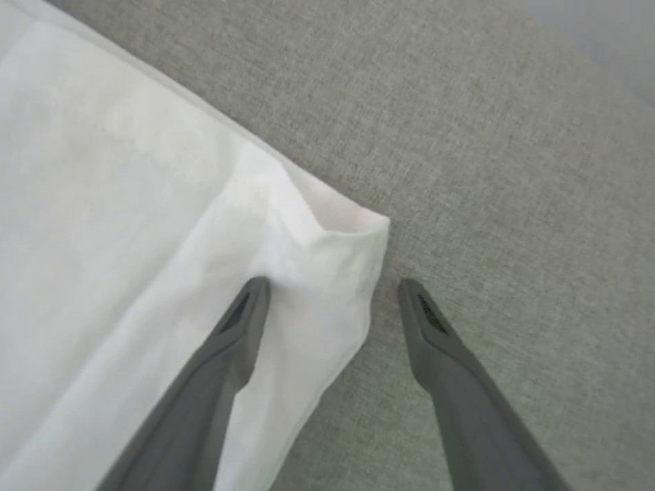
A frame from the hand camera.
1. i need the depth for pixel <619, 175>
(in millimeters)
131 mm
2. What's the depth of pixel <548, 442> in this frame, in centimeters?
11.8 cm
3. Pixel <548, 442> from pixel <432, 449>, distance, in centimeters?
4.7 cm
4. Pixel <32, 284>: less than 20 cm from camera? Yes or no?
Yes
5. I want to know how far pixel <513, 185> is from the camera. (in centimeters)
12.3 cm
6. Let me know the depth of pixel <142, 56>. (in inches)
4.4 in
